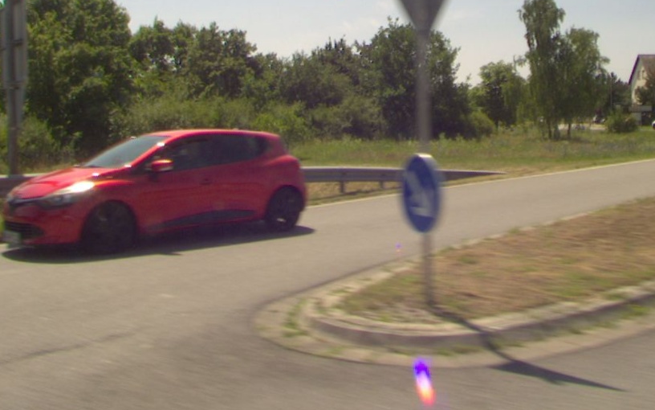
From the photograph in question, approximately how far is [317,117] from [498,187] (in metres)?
37.2

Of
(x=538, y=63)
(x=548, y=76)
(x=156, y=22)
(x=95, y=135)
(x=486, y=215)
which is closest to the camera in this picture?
(x=486, y=215)

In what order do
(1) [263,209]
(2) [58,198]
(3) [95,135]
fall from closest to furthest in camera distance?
(2) [58,198]
(1) [263,209]
(3) [95,135]

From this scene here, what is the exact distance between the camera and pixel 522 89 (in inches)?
2100

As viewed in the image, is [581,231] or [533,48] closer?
[581,231]

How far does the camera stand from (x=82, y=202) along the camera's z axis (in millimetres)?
9165

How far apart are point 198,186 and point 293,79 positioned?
50196 millimetres

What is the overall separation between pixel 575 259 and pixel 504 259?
0.70 metres

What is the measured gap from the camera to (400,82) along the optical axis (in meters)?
55.8

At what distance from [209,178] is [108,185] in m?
1.35

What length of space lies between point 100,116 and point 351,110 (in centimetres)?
2086

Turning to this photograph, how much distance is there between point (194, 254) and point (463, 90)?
49203 millimetres

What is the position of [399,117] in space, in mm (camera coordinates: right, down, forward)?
(5330, -6115, 57198)

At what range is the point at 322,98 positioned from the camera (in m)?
57.4

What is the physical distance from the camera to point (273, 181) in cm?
1091

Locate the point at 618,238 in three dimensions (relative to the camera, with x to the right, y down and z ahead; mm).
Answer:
(3493, 376, 9401)

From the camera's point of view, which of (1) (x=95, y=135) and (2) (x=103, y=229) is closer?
(2) (x=103, y=229)

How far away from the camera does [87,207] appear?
9.20 meters

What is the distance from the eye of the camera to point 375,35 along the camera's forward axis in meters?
64.5

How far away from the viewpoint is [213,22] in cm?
5857

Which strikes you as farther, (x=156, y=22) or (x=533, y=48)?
(x=156, y=22)

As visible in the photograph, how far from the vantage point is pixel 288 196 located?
1095 cm

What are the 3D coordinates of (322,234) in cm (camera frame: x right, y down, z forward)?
(-6, 38, 1094)
